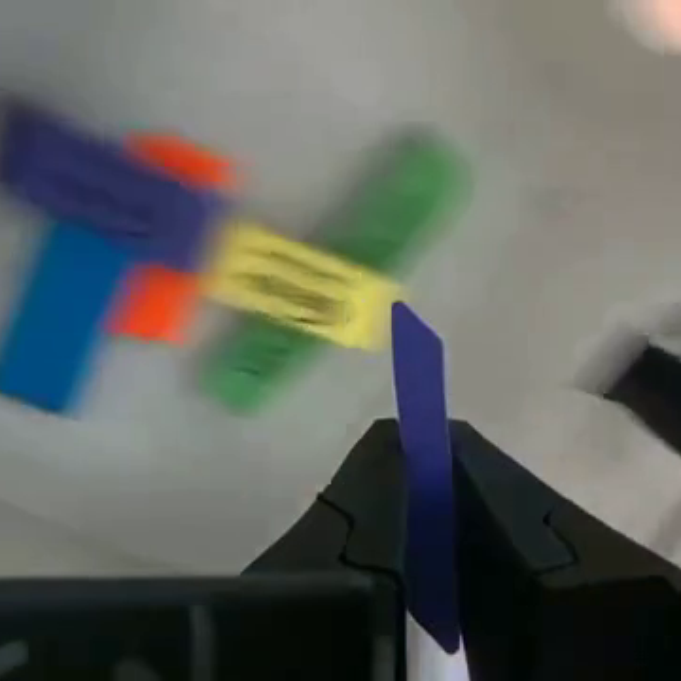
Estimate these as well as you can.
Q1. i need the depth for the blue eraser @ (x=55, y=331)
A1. 156mm

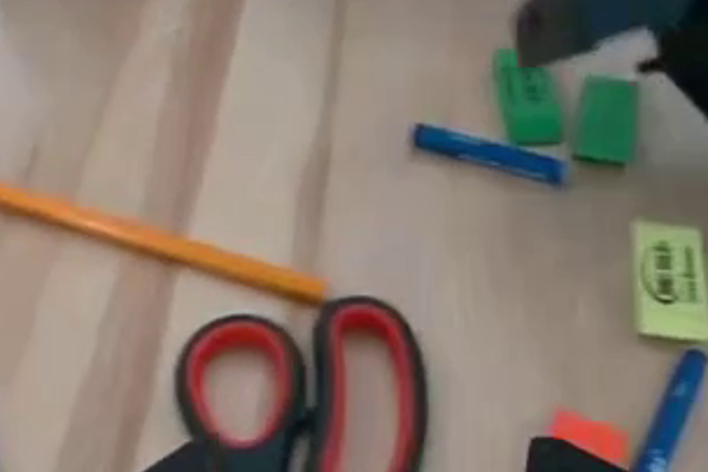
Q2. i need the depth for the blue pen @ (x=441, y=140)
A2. 274mm

